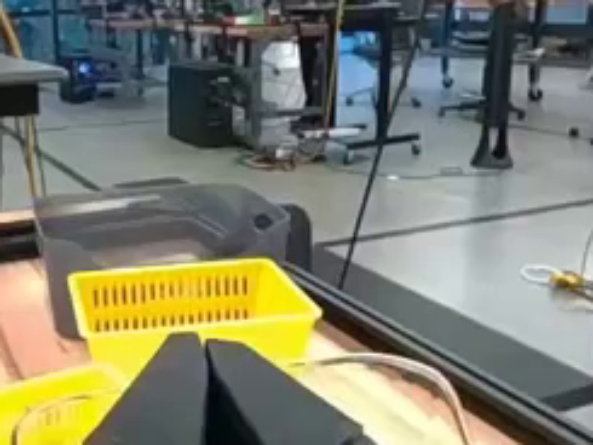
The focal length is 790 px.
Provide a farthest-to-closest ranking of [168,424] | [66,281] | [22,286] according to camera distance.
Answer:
[22,286] → [66,281] → [168,424]

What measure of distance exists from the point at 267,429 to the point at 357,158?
499.8 cm

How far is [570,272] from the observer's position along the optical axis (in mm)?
3338

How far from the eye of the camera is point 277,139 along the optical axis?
5063 mm

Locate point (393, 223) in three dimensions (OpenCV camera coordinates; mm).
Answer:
(433, 6, 3891)

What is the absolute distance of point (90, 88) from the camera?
5730mm

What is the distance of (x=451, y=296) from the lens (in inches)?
120.58

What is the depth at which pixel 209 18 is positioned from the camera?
5.037 metres

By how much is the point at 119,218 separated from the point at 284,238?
0.173 meters

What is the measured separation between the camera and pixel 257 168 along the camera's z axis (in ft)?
15.504

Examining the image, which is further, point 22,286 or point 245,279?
point 22,286

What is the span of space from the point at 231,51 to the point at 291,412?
17.283ft

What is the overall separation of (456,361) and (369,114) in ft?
16.026

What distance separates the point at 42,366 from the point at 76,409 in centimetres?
13.8

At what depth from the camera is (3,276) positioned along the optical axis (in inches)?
27.56

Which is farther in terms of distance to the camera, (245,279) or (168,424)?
(245,279)

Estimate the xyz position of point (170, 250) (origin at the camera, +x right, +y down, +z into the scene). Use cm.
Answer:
(-13.1, 2.9, 80.2)

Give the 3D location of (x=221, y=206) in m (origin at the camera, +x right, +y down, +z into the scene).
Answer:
(-0.078, -0.016, 0.798)

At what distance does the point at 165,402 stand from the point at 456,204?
167.10 inches

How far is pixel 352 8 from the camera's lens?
486.4 centimetres

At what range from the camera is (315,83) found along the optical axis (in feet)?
16.740

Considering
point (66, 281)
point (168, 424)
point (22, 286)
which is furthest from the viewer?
point (22, 286)
